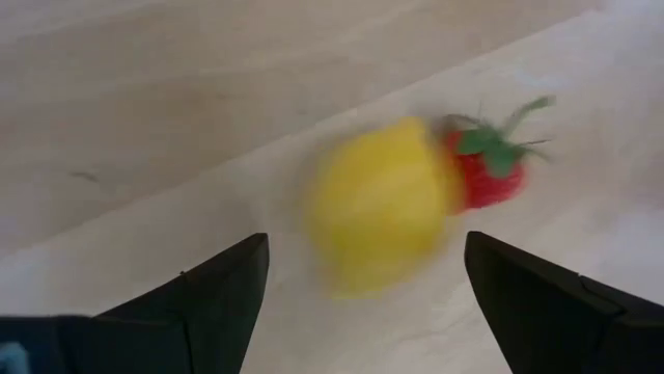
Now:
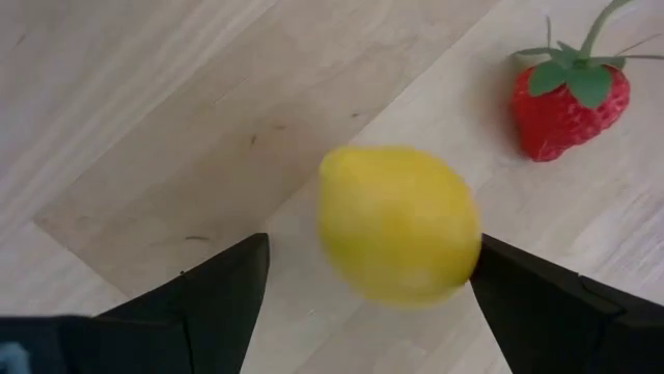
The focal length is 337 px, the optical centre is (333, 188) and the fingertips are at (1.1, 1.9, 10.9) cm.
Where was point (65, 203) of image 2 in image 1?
out of view
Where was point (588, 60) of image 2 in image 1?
[502, 142]
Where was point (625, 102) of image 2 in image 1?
[519, 183]
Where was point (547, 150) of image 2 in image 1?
[456, 204]
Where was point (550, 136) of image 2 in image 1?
[461, 193]
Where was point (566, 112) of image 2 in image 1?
[476, 176]
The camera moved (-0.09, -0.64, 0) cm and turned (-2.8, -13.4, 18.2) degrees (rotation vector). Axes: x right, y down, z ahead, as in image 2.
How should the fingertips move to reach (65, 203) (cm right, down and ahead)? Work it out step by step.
Same point in image 1: out of view, so can't triangulate
Depth ≈ 10.8 cm
Right of the camera = (x − centre x) × depth / focal length = (65 − 333) × 10.8 / 337 = -8.6 cm
Down from the camera = (y − centre y) × depth / focal length = (203 − 188) × 10.8 / 337 = 0.5 cm
From the fingertips = (right, down, depth) − fingertips = (-8.6, 0.5, 10.8) − (1.1, 1.9, 10.9) = (-9.7, -1.4, -0.1) cm
Would the fingertips close on that exact spot? no
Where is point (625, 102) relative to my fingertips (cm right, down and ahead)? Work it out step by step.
Same point in image 1: (519, 183)
Lens distortion: small
Without the rotation = (519, 183) rotated by (2.8, 13.4, -18.2) degrees = (623, 82)
Shift in y = 82 − 102 = -20 px
Pixels from centre = 82 − 188 = -106 px
Depth = (focal length × move down − pixels from centre × move ahead) / shift = (337 × (-0.64) − (-106) × 0) / (-20) = (-215.68 − 0) / (-20) = -215.68 / (-20) = 10.8 cm
Right of the camera = (x − centre x) × depth / focal length = (625 − 333) × 10.8 / 337 = 9.4 cm
Down from the camera = (y − centre y) × depth / focal length = (102 − 188) × 10.8 / 337 = -2.8 cm
From the fingertips = (right, down, depth) − fingertips = (9.4, -2.8, 10.8) − (1.1, 1.9, 10.9) = (8.3, -4.7, -0.1) cm
Would the fingertips close on that exact spot? no
